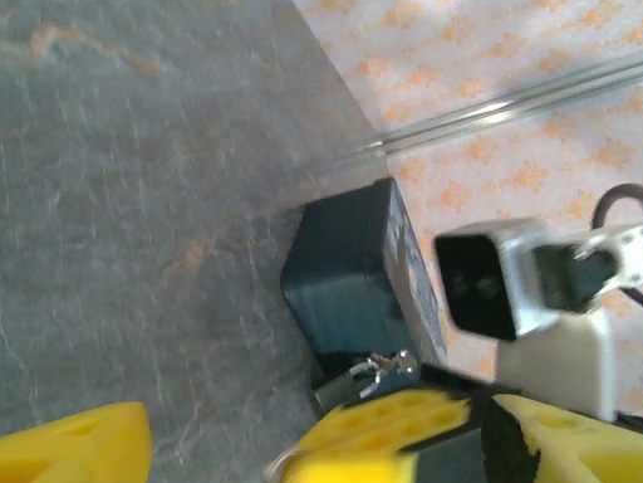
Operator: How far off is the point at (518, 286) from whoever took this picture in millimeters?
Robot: Close to 173 millimetres.
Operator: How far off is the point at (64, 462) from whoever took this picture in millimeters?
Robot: Close to 68 millimetres.
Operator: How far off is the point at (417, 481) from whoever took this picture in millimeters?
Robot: Close to 139 millimetres.
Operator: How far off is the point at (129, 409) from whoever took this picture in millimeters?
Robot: Close to 85 millimetres.
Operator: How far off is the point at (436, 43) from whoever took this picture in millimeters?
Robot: Close to 694 millimetres.
